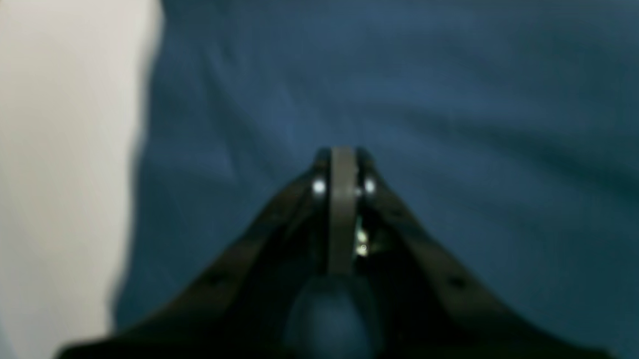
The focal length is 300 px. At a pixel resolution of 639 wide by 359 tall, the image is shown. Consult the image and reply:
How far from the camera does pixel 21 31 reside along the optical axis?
0.198m

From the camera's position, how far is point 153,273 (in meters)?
0.168

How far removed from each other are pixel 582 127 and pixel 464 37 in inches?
2.86

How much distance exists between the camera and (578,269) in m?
0.133

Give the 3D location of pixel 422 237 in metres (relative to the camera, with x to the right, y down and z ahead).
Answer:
(0.026, 0.015, 0.075)

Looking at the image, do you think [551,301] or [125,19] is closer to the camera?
[551,301]

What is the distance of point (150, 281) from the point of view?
0.168 meters

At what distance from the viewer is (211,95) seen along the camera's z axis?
0.565 feet

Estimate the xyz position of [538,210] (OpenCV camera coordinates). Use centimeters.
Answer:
(10.6, 1.5, 13.9)

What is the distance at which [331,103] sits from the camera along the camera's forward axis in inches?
6.32

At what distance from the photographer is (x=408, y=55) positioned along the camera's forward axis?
15.6 cm

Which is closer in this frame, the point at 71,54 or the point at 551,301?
the point at 551,301

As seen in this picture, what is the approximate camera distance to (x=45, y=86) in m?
0.191

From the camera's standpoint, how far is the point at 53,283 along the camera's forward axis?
0.578 feet

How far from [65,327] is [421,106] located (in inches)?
9.04

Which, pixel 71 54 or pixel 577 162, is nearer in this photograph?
pixel 577 162

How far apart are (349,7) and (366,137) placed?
0.073 metres

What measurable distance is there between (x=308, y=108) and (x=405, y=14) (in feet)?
0.233

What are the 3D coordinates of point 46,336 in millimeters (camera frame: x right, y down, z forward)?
(-154, 89, 174)

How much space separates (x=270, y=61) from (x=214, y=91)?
0.117ft

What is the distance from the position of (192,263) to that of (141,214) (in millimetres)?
41
